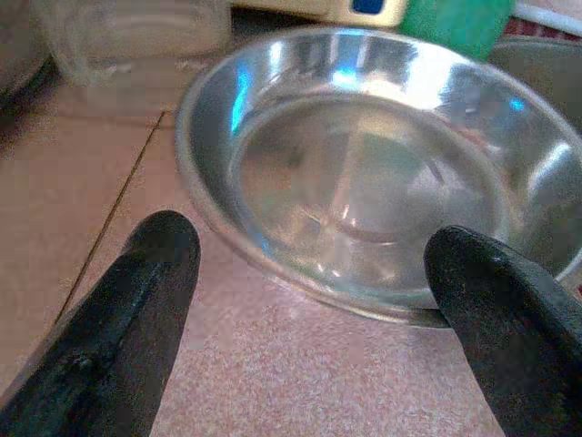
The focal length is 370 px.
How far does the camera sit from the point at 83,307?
6.2 cm

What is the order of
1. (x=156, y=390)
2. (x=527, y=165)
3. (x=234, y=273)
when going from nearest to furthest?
(x=156, y=390) → (x=234, y=273) → (x=527, y=165)

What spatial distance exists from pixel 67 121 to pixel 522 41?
33.4 centimetres

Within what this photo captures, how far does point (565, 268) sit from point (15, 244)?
20.5 cm

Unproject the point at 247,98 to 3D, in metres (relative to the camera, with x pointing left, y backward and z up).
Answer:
(0.022, -0.180, 0.060)

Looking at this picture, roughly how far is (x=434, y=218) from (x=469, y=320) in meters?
0.088

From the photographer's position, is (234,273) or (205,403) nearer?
(205,403)

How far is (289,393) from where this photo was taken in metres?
0.117

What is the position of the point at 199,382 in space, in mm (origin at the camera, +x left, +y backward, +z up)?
(30, -116, -52)

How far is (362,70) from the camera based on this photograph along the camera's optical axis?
19.7 centimetres

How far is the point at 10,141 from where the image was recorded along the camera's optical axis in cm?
16.9

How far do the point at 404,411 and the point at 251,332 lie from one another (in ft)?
0.184

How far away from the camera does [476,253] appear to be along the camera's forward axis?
0.081 metres

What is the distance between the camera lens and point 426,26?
21.5 cm

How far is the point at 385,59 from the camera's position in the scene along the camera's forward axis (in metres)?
0.194

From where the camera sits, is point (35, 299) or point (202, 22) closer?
point (35, 299)

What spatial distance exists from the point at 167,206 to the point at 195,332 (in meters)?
0.057

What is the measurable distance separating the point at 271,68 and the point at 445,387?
0.160 metres

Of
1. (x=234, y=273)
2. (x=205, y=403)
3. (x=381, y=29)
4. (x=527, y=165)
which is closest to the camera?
(x=205, y=403)

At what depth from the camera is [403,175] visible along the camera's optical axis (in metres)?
0.177

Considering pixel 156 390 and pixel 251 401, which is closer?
pixel 156 390

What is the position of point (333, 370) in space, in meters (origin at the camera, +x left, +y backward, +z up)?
(-0.014, -0.123, -0.050)

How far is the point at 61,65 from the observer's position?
169 mm
